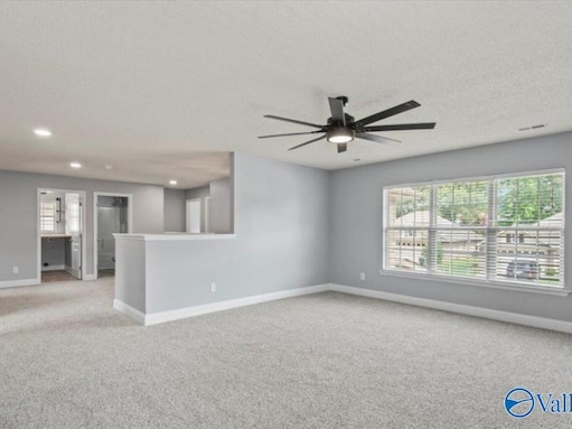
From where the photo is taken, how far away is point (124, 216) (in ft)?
30.1

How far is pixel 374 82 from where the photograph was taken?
110 inches

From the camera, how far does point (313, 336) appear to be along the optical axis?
3.86 metres

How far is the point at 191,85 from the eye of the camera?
2.77 meters

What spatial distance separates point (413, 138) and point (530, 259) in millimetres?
2099

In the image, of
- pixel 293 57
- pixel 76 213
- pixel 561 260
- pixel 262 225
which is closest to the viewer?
pixel 293 57

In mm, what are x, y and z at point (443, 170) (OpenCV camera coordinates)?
(2320, -647, 5335)

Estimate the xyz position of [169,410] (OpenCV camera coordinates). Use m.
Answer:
(-0.78, 1.31, 2.28)

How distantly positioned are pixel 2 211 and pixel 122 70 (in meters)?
6.02

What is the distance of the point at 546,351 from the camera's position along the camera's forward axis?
11.8 feet

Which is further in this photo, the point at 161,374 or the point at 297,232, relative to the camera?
the point at 297,232

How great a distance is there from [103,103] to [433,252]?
4.86 meters

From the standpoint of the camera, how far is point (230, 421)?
7.12ft

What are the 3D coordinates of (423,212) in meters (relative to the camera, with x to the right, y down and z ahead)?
(2.14, -0.04, 5.63)

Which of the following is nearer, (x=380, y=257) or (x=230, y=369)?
(x=230, y=369)

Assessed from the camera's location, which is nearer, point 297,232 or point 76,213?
point 297,232

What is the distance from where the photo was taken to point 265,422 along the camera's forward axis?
217 cm

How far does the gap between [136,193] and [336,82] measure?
7.10m

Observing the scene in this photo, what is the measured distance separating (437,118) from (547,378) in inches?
98.5

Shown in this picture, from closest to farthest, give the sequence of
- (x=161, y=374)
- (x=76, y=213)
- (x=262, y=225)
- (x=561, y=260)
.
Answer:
(x=161, y=374) < (x=561, y=260) < (x=262, y=225) < (x=76, y=213)

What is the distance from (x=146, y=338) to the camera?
3.66 meters

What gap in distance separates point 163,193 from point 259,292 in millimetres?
5377

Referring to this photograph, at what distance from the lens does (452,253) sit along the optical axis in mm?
5263
